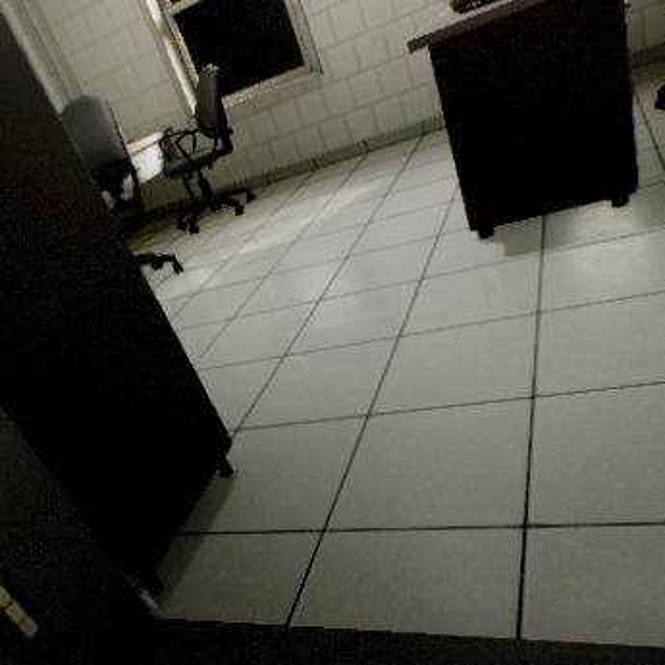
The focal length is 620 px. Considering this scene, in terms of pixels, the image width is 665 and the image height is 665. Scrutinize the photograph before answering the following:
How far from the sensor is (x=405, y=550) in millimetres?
1396

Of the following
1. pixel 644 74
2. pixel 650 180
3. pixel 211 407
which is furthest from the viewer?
pixel 644 74

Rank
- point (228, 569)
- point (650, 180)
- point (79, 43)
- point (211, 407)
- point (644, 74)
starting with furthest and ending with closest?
point (79, 43) → point (644, 74) → point (650, 180) → point (211, 407) → point (228, 569)

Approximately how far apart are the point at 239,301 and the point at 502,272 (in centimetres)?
144

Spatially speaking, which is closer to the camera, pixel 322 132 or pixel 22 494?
pixel 22 494

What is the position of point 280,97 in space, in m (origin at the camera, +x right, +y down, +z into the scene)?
(-0.46, -1.97, 5.65)

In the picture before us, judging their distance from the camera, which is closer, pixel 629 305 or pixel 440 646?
pixel 440 646

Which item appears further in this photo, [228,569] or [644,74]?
[644,74]

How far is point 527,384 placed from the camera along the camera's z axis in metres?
1.83

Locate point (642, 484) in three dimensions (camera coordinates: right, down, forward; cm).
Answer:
(68, 34, 135)

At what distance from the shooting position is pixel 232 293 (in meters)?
3.54

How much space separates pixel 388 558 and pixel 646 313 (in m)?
1.15

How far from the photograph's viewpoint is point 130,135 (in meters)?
6.23

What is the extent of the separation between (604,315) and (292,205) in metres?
3.28

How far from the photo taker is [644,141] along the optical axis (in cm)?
336

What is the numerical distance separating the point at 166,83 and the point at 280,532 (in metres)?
5.26

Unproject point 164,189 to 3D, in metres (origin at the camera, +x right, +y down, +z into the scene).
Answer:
(-1.70, -1.38, 6.41)

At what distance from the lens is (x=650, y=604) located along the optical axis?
1.09 m

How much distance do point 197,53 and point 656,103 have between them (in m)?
3.83

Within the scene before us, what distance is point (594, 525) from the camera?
4.24ft

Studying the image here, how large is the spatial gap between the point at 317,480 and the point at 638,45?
4464 millimetres

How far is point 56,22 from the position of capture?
588cm

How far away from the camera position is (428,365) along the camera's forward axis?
211 centimetres
